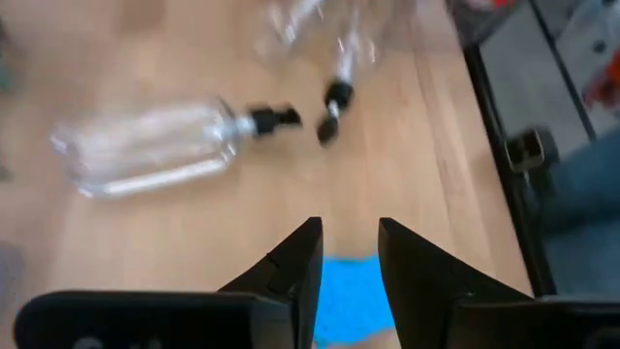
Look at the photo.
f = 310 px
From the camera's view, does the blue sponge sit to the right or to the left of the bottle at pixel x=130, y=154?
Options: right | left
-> right
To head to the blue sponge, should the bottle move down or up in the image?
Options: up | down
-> down
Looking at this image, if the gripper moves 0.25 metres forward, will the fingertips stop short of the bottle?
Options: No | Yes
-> No
